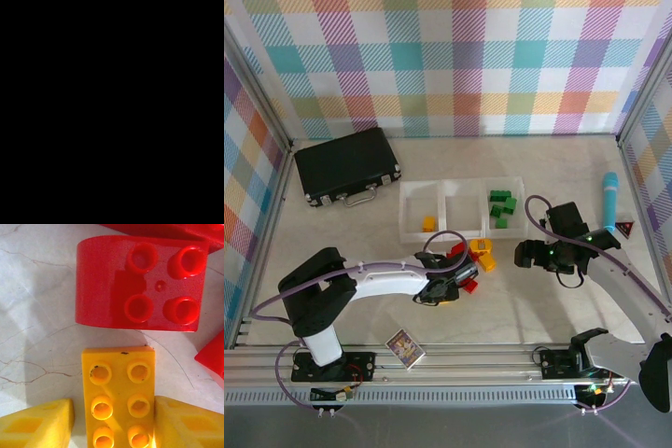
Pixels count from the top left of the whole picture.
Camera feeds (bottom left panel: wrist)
(1) How long is the red four-stud brick seen at <140, 282> at its longest point, in centimeters?
Solution: approximately 4.8 cm
(2) Quick check: the red four-stud brick seen at <140, 282> wider than 1.8 cm?
Solution: yes
(3) Find the depth of the red four-stud brick seen at <140, 282>. Report lengths in centimeters.
Solution: approximately 6.1 cm
